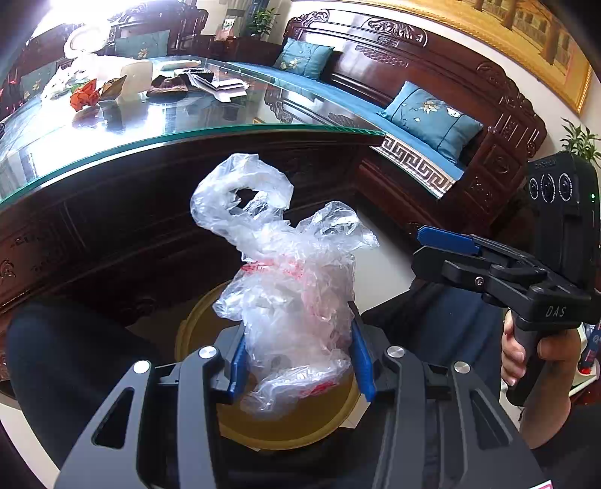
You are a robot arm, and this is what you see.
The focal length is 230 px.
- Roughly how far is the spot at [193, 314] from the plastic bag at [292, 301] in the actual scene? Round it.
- 27 cm
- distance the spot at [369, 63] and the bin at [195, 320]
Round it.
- 169 cm
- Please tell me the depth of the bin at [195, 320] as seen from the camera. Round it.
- 30 cm
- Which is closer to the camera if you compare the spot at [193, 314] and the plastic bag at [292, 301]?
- the plastic bag at [292, 301]
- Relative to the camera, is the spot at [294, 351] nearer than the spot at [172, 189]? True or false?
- true
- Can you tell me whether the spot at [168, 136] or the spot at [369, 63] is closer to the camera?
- the spot at [168, 136]
